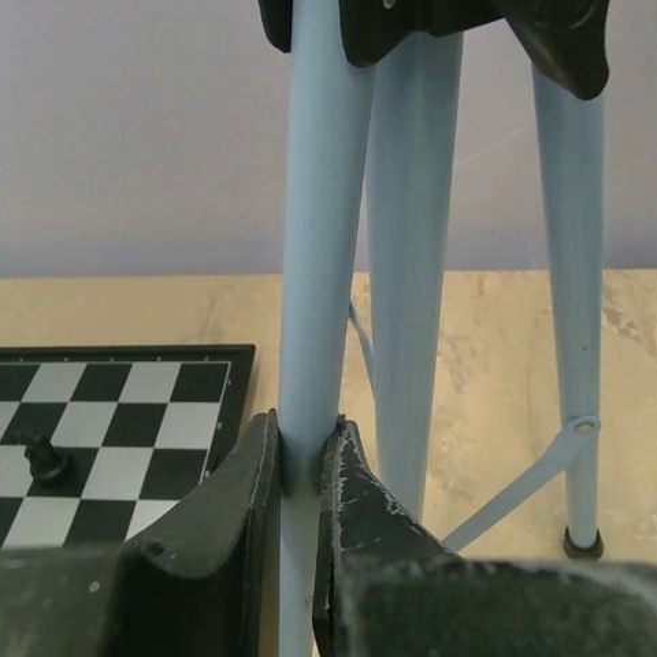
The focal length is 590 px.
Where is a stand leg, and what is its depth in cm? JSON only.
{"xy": [418, 74], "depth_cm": 11.5}
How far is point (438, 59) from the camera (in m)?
0.114
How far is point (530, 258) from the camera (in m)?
0.500
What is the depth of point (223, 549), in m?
0.071
